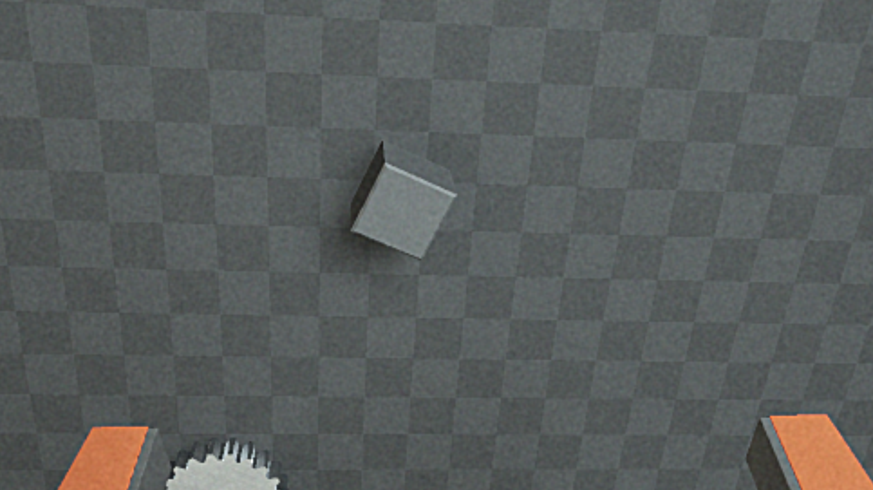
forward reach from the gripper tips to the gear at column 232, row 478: 0.057 m
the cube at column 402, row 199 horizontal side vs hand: left
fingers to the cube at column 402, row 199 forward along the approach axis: 0.070 m
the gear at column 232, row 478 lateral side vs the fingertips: left
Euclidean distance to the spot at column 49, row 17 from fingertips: 0.134 m
